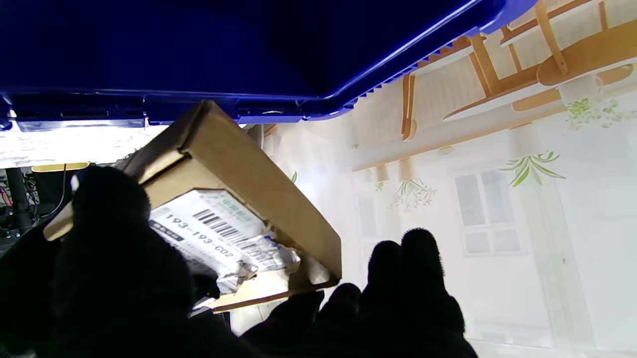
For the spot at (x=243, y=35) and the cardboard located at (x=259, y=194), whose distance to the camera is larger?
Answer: the spot at (x=243, y=35)
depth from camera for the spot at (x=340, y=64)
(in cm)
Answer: 25.6 cm
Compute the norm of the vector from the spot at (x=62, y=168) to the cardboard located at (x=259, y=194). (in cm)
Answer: 130.5 cm
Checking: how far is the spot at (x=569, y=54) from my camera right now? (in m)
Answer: 0.428 m
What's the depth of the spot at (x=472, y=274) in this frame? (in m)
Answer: 0.487 m
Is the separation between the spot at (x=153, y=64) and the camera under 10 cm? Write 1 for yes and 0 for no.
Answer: 0
